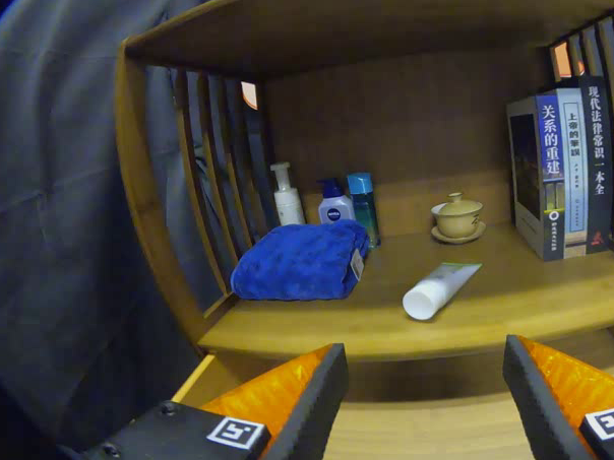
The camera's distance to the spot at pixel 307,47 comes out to forty-one centimetres.
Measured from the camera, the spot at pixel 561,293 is twenty-eight centimetres away.
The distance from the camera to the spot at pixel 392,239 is sixty-one centimetres.
